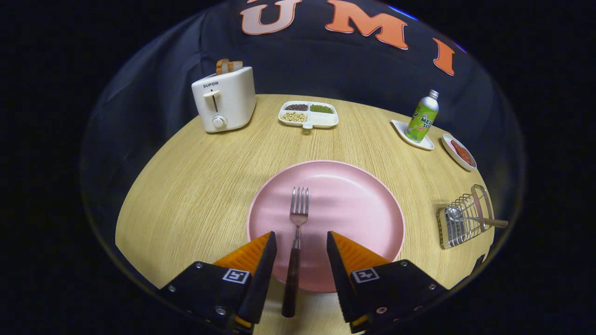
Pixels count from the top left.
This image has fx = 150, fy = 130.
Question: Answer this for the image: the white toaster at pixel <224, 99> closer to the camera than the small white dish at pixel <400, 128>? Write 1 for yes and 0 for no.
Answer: 1

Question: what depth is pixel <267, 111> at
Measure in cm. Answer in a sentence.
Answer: Looking through the camera, pixel <267, 111> is about 41.4 cm away.

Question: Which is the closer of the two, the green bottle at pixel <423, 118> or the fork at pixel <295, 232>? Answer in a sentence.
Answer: In the comparison between the green bottle at pixel <423, 118> and the fork at pixel <295, 232>, the closer to the camera is the fork.

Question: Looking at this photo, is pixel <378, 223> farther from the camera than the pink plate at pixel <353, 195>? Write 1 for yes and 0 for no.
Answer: 0

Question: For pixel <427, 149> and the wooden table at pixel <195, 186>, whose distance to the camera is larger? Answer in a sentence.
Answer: Of the pair pixel <427, 149> and the wooden table at pixel <195, 186>, the one farther out is pixel <427, 149>.

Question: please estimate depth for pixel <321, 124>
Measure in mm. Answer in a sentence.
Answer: Pixel <321, 124> is at a depth of 337 mm.

